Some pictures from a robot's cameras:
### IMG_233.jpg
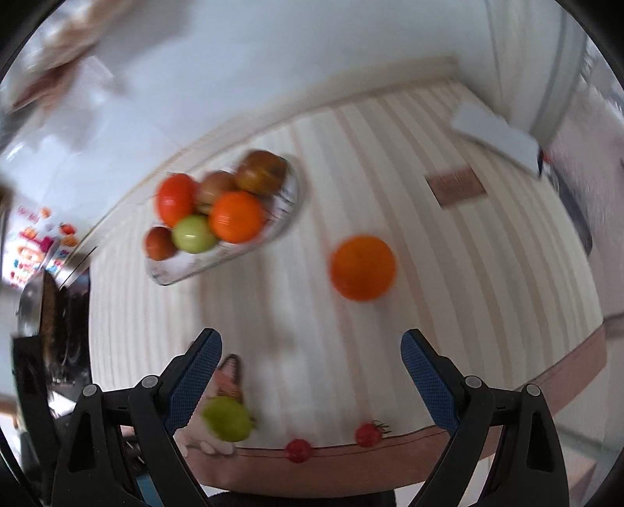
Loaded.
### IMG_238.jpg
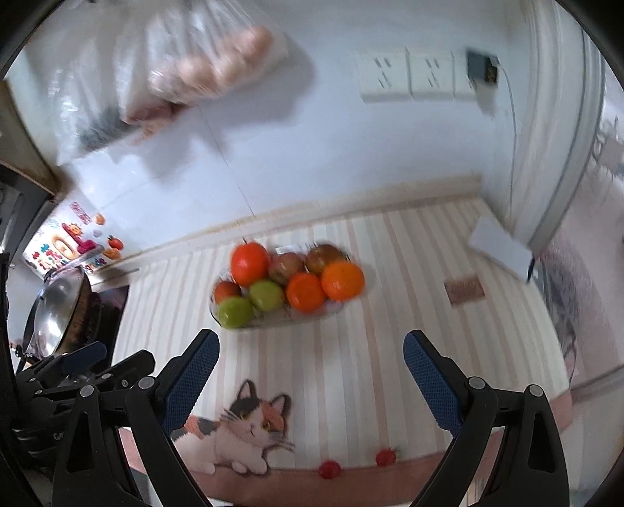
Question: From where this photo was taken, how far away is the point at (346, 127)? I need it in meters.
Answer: 0.373 meters

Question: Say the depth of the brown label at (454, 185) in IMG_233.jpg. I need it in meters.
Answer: 0.253 meters

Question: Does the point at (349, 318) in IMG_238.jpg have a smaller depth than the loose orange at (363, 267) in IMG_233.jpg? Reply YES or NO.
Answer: NO

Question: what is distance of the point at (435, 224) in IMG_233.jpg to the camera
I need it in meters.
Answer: 0.248 meters

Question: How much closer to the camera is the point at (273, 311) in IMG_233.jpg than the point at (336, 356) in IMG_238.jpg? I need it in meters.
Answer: 0.080 meters

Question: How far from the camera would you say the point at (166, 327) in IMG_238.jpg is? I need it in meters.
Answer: 0.465 meters

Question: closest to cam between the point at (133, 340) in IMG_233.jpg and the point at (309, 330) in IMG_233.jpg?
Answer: The point at (309, 330) in IMG_233.jpg

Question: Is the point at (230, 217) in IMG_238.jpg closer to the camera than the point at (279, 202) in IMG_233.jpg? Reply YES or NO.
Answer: NO

